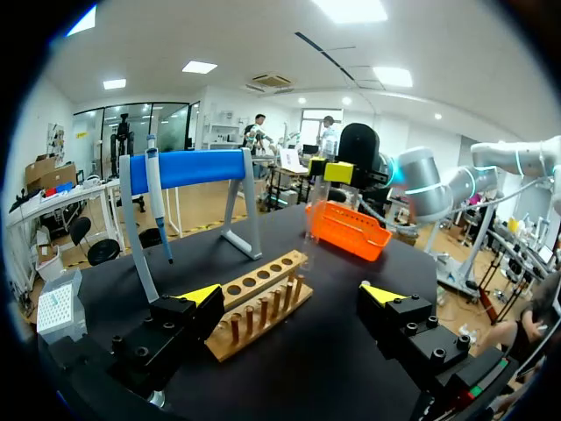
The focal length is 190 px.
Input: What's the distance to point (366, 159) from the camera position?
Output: 27.8 centimeters.
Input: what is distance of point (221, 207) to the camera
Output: 282.1 centimeters.
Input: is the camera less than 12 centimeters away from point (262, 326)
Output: No.
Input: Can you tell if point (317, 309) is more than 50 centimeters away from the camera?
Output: No.
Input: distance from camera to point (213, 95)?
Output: 367.7 centimeters.
